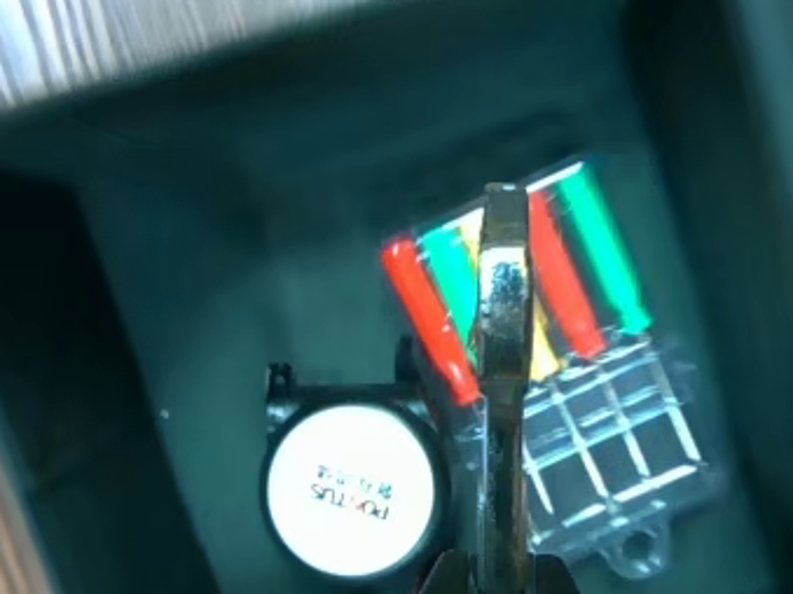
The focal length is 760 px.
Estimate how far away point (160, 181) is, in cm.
22.9
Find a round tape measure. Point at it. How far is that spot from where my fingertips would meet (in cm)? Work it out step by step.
Where the fingertips would meet: at (500, 590), depth ≈ 9.5 cm
Round tape measure: at (352, 475), depth ≈ 19.9 cm
Ahead = object depth - fingertip depth = 19.9 - 9.5 = 10.4 cm
Right of the fingertips ≈ -3.9 cm
Down from the fingertips ≈ 0.8 cm
Distance = √(ahead² + right² + down²) = √(10.4² + (-3.9)² + 0.8²) = 11.1 cm
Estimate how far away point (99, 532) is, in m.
0.186
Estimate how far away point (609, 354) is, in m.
0.236
